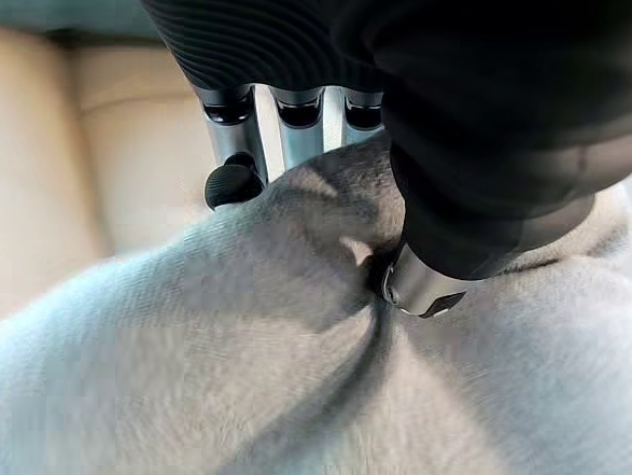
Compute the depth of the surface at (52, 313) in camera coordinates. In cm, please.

About 9.8 centimeters.

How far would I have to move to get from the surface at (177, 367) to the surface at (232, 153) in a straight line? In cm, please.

Roughly 7.8 centimeters.

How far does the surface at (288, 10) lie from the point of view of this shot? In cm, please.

It's about 7.0 centimeters away.

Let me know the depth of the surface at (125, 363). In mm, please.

Somewhere near 95 millimeters.

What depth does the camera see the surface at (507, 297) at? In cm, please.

That's 10.9 centimeters.

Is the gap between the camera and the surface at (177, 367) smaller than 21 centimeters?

yes

